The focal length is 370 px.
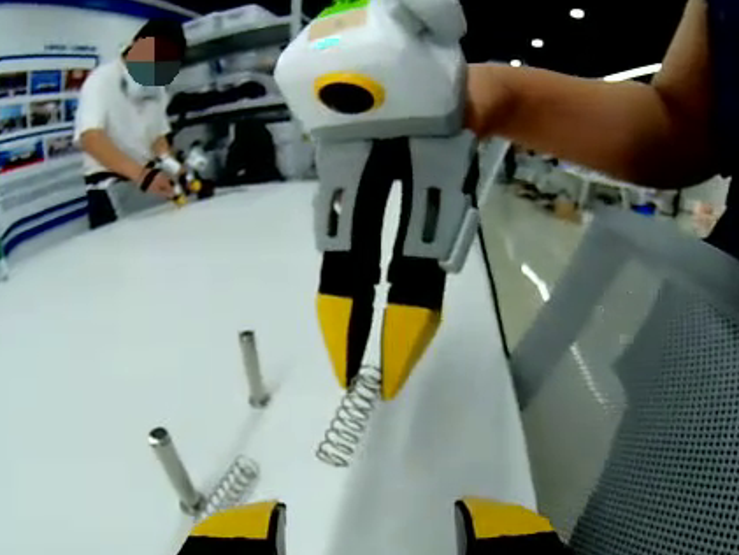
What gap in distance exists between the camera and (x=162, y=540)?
139 mm

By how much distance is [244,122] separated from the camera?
7.324 ft

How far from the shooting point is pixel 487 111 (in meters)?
0.18

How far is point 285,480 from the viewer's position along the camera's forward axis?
19.0 cm

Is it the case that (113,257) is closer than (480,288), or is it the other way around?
(480,288)

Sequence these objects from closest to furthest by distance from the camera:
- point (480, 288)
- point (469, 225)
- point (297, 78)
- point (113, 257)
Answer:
point (297, 78) → point (469, 225) → point (480, 288) → point (113, 257)

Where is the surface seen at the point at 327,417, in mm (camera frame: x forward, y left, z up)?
(244, 29, -96)

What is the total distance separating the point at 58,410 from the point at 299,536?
0.811ft

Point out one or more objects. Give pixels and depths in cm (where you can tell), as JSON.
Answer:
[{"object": "person", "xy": [134, 127], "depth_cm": 123.6}, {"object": "grey mesh chair", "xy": [669, 425]}]

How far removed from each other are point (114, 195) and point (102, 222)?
133mm

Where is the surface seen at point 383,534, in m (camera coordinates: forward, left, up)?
(0.157, -0.008, -0.130)

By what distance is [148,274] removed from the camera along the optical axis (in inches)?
21.12

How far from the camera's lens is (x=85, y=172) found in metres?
1.20

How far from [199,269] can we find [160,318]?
16.9 cm

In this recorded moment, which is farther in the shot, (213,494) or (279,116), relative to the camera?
(279,116)

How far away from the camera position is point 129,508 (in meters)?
0.15

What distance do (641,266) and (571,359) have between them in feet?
0.31

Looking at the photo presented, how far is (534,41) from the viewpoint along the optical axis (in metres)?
4.18
